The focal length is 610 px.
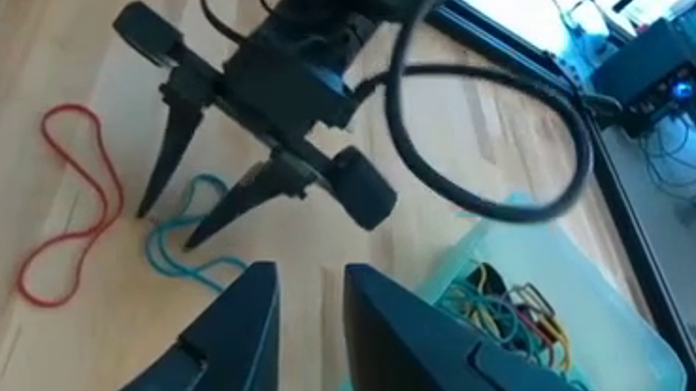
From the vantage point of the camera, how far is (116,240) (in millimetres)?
330

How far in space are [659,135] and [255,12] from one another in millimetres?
3648

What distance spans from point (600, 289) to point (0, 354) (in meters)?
0.43

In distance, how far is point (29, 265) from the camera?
0.29 m

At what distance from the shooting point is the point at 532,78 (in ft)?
2.72

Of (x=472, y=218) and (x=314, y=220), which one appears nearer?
(x=314, y=220)

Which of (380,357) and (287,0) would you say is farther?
(287,0)

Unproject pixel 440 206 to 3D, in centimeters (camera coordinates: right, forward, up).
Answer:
(7.7, 54.6, -1.0)

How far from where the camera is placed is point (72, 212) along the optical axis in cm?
32.3

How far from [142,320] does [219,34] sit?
26.8cm

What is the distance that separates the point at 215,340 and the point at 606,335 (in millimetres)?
503

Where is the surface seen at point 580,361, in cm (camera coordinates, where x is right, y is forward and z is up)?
(18.4, 52.3, -13.3)

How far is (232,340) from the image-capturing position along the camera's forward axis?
7.4cm

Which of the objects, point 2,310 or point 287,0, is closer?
point 2,310

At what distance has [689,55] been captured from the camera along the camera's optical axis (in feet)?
10.85

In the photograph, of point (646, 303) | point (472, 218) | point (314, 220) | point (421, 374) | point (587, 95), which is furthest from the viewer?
point (587, 95)

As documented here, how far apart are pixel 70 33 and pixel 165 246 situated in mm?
168

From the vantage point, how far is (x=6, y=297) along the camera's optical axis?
0.28 meters

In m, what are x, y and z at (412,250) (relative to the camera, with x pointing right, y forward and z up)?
(0.048, 0.487, -0.042)

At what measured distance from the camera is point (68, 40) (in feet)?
1.28

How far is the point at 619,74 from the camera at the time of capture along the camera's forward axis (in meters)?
3.58

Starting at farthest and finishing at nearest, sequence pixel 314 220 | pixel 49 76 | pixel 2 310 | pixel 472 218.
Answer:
1. pixel 472 218
2. pixel 314 220
3. pixel 49 76
4. pixel 2 310

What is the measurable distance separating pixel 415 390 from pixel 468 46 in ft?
2.46
